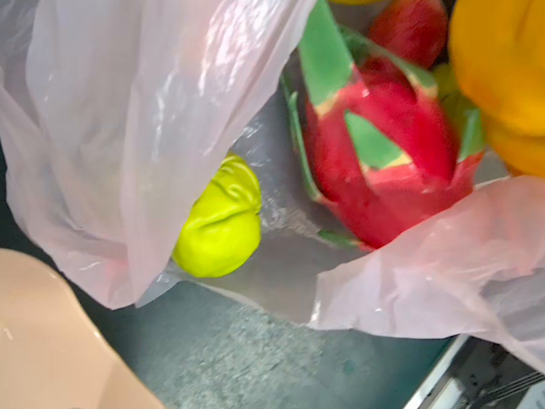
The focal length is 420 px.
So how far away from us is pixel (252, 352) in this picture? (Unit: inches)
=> 11.1 in
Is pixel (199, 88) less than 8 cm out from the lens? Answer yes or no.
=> no
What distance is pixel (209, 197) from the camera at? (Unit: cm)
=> 21.8 cm
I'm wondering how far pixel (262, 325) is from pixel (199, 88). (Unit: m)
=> 0.200 m
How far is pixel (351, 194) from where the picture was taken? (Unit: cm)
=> 22.7 cm
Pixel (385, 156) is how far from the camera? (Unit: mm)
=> 216 mm
